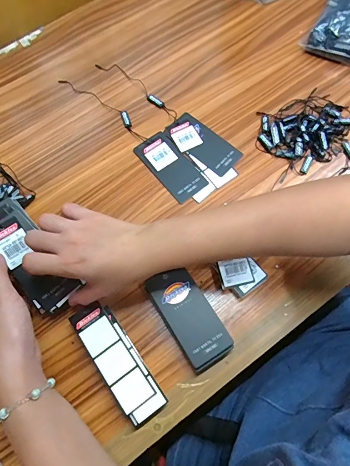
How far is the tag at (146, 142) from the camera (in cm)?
48.3
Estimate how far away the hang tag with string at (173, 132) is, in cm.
48.9
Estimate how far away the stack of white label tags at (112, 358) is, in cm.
36.6
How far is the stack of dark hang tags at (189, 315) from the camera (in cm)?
37.8
